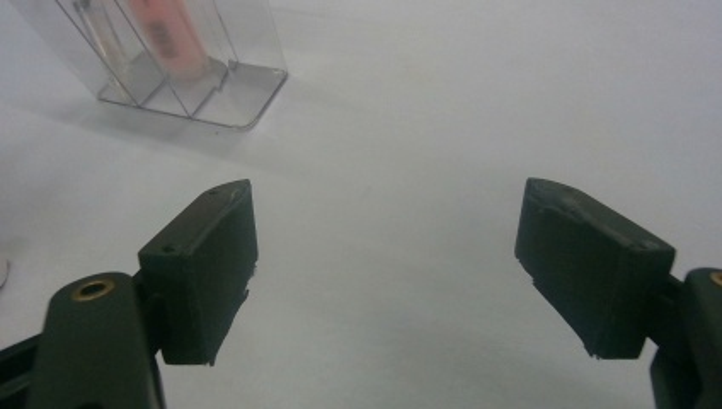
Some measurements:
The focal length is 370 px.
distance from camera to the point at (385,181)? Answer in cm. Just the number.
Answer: 19
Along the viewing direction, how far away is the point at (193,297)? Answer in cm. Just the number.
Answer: 7
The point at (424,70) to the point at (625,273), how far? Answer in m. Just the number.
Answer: 0.20
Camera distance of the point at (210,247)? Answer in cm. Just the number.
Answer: 7
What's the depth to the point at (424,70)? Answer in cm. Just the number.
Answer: 24
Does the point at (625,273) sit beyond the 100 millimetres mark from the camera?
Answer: No
